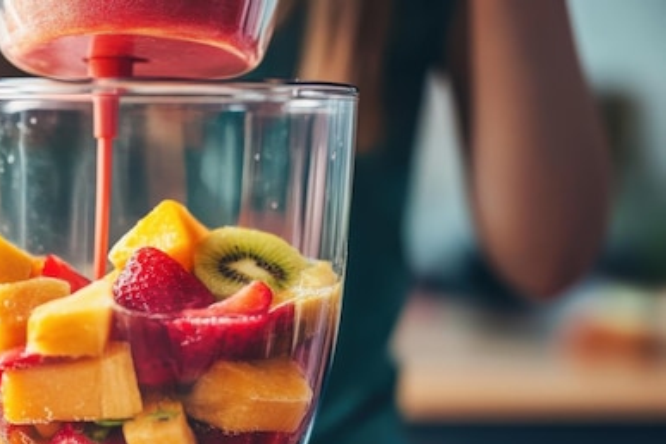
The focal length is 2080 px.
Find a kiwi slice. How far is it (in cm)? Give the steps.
Position in the image: (246, 260)
Endpoints: (195, 259), (308, 264)
Size in the image = √((308 − 195)² + (264 − 259)²) = 113 px
Physical size ≈ 4.4 cm
Distance = focal length × physical size / size in the image = 2080 × 4.4 / 113 = 81.0 cm
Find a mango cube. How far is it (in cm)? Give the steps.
Position in the image: (73, 389)
Endpoints: (0, 398), (136, 381)
Size in the image = √((136 − 0)² + (398 − 381)²) = 137 px
Physical size ≈ 5.1 cm
Distance = focal length × physical size / size in the image = 2080 × 5.1 / 137 = 77.4 cm
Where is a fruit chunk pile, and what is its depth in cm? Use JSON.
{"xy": [136, 369], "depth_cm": 77.6}
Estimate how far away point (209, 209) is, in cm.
87.7
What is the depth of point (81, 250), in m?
0.895
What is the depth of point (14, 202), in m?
0.881
